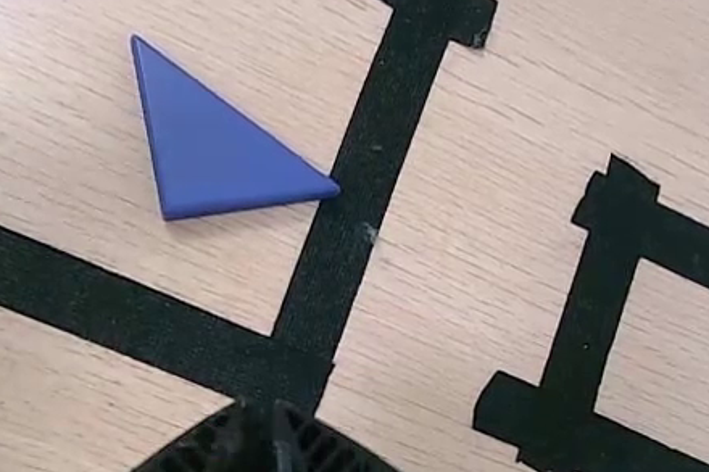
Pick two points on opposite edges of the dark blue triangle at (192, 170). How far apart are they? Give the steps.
Real size: about 3.4 cm
Edges: (161, 213), (238, 111)
Apparent size = sqrt((238 - 161)^2 + (213 - 111)^2) = 128 px
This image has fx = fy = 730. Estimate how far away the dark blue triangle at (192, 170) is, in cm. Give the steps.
Distance = focal length * real size / apparent size = 730 * 3.4 / 128 = 19.4 cm
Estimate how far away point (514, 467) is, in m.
0.208
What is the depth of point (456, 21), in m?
0.217
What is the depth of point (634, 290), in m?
0.222
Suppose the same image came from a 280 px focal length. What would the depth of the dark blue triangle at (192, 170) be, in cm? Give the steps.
Distance = focal length * real size / apparent size = 280 * 3.4 / 128 = 7.4 cm
